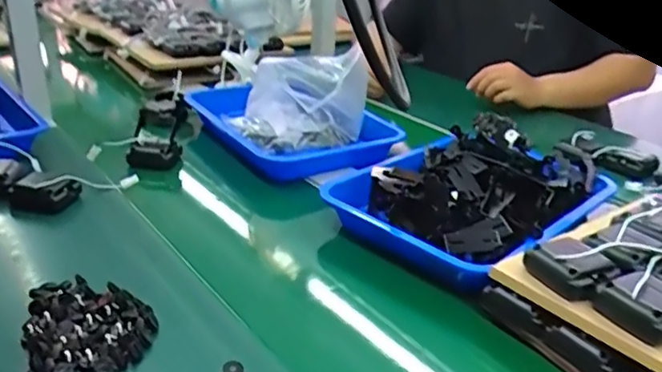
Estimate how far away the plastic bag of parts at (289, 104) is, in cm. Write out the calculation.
Edges: (226, 121), (362, 121)
Physical span: about 20.9 cm
Span in the image = 362 - 226 = 136 px
Focal length: about 590 px
Distance = focal length * physical span / span in the image = 590 * 20.9 / 136 = 90.7 cm
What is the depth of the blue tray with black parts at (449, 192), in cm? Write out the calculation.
Edges: (319, 192), (615, 185)
Physical span: about 38.5 cm
Span in the image = sqrt((615 - 319)^2 + (192 - 185)^2) = 296 px
Distance = focal length * physical span / span in the image = 590 * 38.5 / 296 = 76.7 cm
